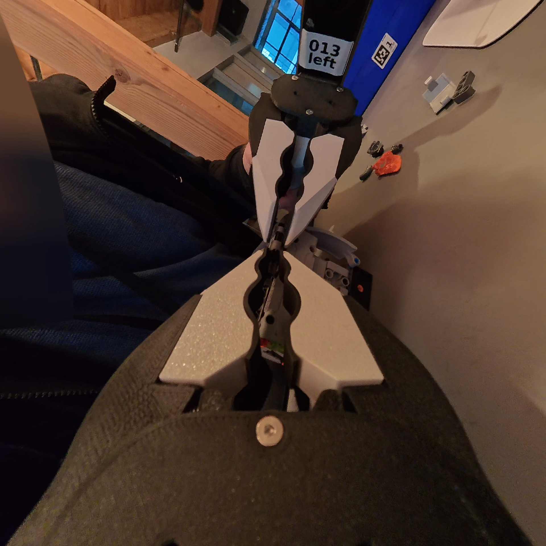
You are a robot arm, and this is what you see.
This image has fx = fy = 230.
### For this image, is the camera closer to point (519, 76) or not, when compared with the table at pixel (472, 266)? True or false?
False.

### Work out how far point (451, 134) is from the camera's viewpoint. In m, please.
0.21 m.

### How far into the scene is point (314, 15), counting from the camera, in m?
0.15 m.

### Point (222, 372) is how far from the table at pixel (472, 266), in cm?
16 cm.

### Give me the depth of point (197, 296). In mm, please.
94 mm.

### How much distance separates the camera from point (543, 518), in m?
0.08 m.

